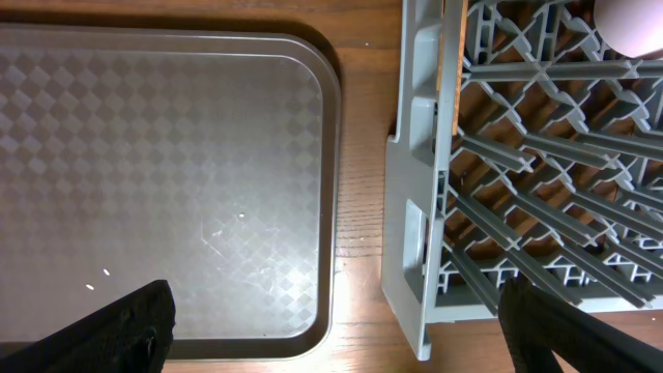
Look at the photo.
The spot at x=102, y=83 lies at roughly 26.2 cm from the camera.
The depth of the spot at x=390, y=347 exceeds that of the spot at x=414, y=63 by 15.1 cm.
Between the spot at x=345, y=28 and the spot at x=242, y=354, the object deeper in the scene is the spot at x=242, y=354.
